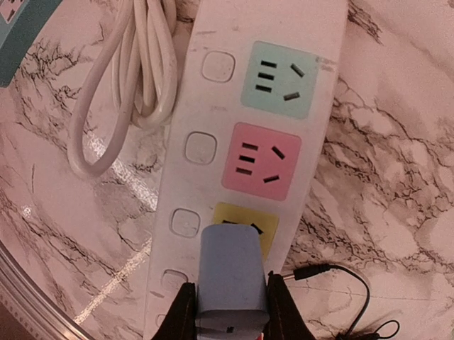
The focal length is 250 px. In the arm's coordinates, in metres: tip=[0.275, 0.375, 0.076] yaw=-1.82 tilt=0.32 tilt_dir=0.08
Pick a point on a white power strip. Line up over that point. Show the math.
White power strip: at (252, 108)
Where the gripper would land: (223, 292)
Error right in the picture ≈ 0.011 m
Error up in the picture ≈ 0.077 m
Picture right, in the arm's axes = (cos(yaw), sin(yaw)) = (cos(-1.82), sin(-1.82)) = (-0.247, -0.969)
Picture up, in the arm's axes = (-sin(yaw), cos(yaw)) = (0.969, -0.247)
Move = error right × picture right + error up × picture up = 0.011 × (-0.247, -0.969) + 0.077 × (0.969, -0.247) = (0.072, -0.030) m
Target = tip + move = (0.275, 0.375) + (0.072, -0.030) = (0.347, 0.345) m
Distance to move = √(0.072² + (-0.030)²) = 0.078 m
Lined up before the move (within 0.02 m)? 0.078 ≥ 0.02, so no
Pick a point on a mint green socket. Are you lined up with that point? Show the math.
Mint green socket: at (281, 76)
Where the gripper would land: (223, 292)
Error right in the picture ≈ 0.025 m
Error up in the picture ≈ 0.092 m
Picture right, in the arm's axes = (cos(yaw), sin(yaw)) = (cos(-1.82), sin(-1.82)) = (-0.247, -0.969)
Picture up, in the arm's axes = (-sin(yaw), cos(yaw)) = (0.969, -0.247)
Move = error right × picture right + error up × picture up = 0.025 × (-0.247, -0.969) + 0.092 × (0.969, -0.247) = (0.083, -0.047) m
Target = tip + move = (0.275, 0.375) + (0.083, -0.047) = (0.358, 0.328) m
Distance to move = √(0.083² + (-0.047)²) = 0.095 m
Lined up (within 0.02 m)? 0.095 ≥ 0.02, so no
